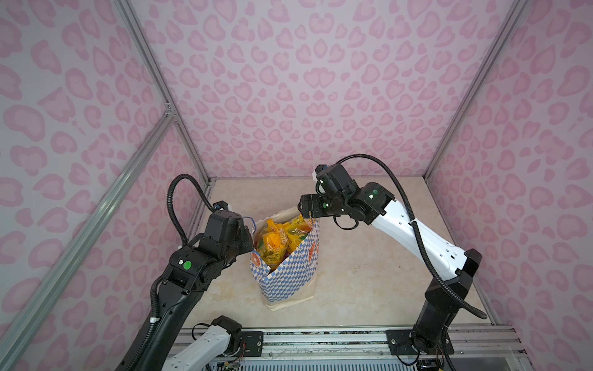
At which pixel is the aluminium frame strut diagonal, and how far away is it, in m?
(137, 154), 0.750 m
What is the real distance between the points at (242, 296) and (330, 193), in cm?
56.0
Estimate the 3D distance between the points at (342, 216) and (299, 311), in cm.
45.5
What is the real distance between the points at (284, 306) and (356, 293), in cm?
26.7
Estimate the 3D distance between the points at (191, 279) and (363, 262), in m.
0.694
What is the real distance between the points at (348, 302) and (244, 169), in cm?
80.9
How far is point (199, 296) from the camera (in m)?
0.433
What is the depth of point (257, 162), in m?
1.183
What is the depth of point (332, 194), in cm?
54.7
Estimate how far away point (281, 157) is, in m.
1.165
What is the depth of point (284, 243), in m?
0.742
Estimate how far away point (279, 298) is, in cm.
73.4
